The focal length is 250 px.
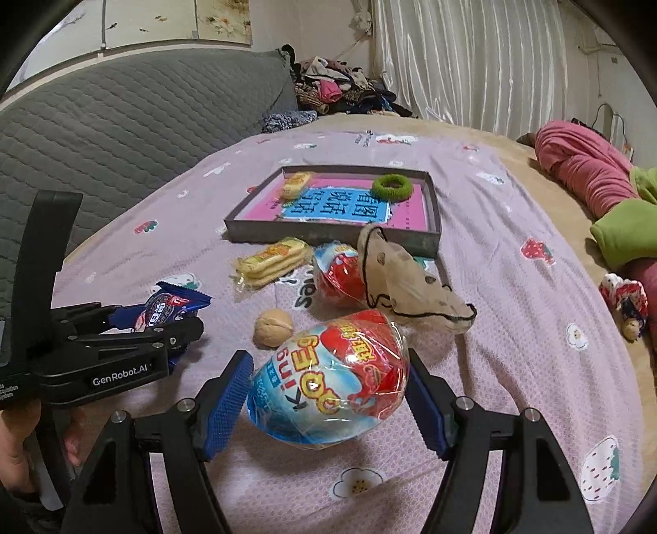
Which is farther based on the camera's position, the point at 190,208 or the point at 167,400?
the point at 190,208

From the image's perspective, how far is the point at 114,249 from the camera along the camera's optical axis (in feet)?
1.188

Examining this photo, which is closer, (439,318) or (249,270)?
(439,318)

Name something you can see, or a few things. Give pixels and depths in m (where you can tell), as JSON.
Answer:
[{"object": "big wrapped toy egg", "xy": [328, 386], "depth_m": 0.082}, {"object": "grey quilted headboard", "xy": [102, 135]}]

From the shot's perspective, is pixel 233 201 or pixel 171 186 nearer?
pixel 233 201

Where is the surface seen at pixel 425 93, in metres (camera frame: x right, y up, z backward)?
(0.930, 1.818, -1.701)

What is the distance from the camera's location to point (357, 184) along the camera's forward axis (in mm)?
451

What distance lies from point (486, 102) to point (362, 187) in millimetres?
2519

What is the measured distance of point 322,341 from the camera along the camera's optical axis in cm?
9.2

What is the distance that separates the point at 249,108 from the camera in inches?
39.88

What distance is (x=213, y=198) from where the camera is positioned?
0.474 m

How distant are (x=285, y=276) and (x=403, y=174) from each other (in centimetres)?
32.5

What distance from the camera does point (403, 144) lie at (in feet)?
2.168

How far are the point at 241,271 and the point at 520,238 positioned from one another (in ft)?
1.278

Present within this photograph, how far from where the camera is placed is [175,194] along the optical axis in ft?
1.716

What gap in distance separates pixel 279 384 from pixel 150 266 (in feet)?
1.136

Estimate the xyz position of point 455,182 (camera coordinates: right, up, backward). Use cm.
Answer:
(26.6, 21.4, -43.5)

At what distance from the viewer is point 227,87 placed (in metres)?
0.840
